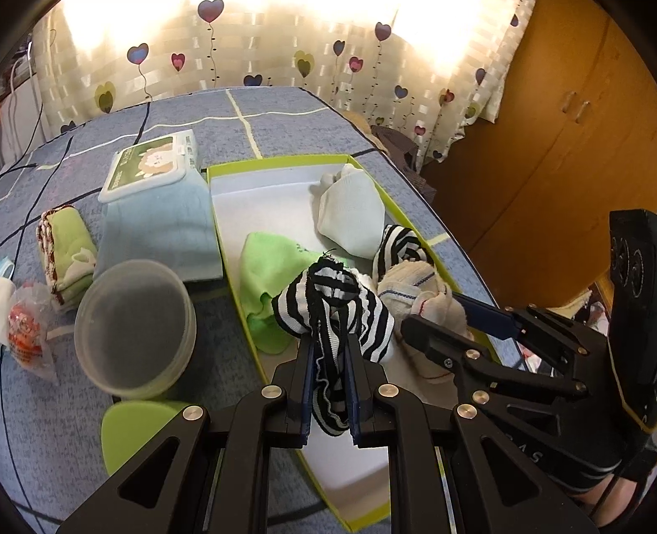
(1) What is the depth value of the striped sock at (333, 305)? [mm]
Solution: 118 millimeters.
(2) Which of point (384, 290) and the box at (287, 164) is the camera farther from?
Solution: The box at (287, 164).
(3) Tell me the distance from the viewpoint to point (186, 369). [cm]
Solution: 13.4 centimeters.
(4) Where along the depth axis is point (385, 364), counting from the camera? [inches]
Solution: 6.5 inches.
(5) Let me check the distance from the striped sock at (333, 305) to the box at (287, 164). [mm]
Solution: 175 millimeters.
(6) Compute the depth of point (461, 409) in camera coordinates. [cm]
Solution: 6.3 centimeters.
